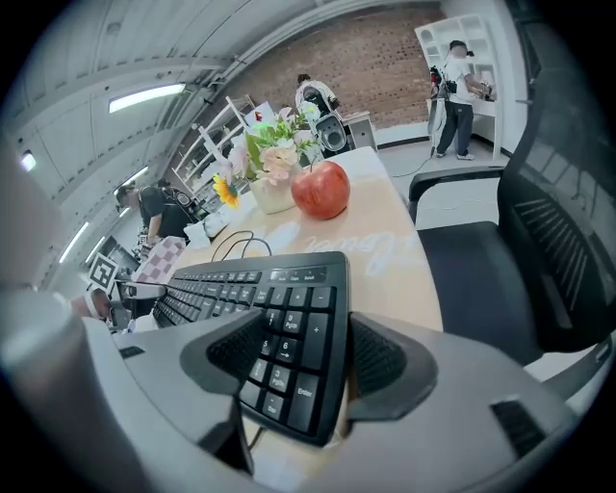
Looking through the camera, pixel [357, 149] is about 15.3 in away.
Between pixel [274, 206] and pixel [407, 195], the one more in the foreground is pixel [274, 206].
Pixel [206, 176] appears at a camera distance of 124.7 in.
From where the picture was taken, pixel [265, 222] is about 11.5 in away.
Looking at pixel [309, 156] and pixel [397, 256], the camera sits closer to pixel [397, 256].
